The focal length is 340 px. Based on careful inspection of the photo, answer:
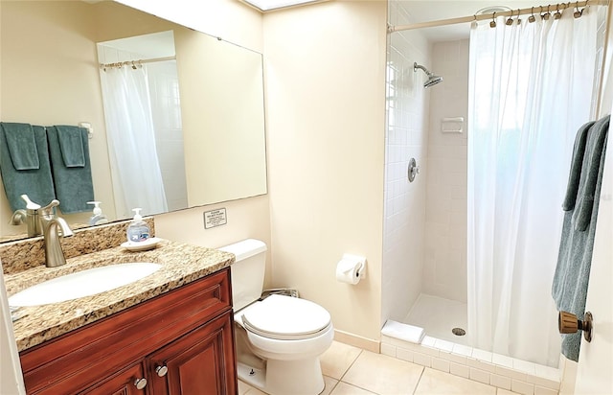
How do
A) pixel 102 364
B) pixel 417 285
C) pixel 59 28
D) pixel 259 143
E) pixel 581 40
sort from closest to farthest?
pixel 102 364, pixel 59 28, pixel 581 40, pixel 259 143, pixel 417 285

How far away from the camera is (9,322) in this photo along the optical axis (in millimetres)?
458

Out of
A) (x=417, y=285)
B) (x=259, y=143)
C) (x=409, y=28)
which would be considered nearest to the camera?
(x=409, y=28)

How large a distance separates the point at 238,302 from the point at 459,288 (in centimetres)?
196

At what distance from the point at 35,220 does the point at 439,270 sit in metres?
2.83

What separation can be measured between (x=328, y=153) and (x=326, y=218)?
419 mm

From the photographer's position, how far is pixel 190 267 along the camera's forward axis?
1.27 meters

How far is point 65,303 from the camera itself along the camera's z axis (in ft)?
3.25

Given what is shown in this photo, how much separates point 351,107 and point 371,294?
3.82 ft

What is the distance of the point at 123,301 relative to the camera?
1.00 meters

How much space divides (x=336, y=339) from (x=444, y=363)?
2.24 feet

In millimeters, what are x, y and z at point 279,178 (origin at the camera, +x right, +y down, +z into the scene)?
(-191, -131, 2379)

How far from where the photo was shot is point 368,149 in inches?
79.8

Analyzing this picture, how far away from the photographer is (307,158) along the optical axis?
2236 mm

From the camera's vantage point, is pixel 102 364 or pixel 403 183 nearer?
pixel 102 364

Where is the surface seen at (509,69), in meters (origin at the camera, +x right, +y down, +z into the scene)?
(1.05, -0.66, 1.76)

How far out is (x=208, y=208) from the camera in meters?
1.98

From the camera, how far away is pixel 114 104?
59.9 inches

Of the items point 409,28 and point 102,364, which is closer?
point 102,364

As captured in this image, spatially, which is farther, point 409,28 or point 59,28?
point 409,28

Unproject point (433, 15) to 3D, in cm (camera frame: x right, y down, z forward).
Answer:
(87, -124, 232)

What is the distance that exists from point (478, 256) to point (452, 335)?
83cm

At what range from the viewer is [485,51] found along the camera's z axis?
1.82 m
